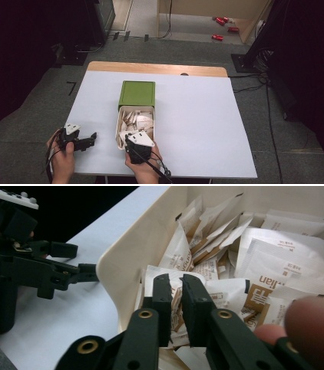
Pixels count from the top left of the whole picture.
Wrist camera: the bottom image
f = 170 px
The point at (15, 289) lies at roughly 194 mm from the camera.
The z-distance from the camera to the point at (276, 220) is 136 mm.
In this photo, of the point at (64, 277) and the point at (232, 239), the more distant one is the point at (64, 277).
From where the picture was taken, the point at (305, 234) is about 135 mm away.
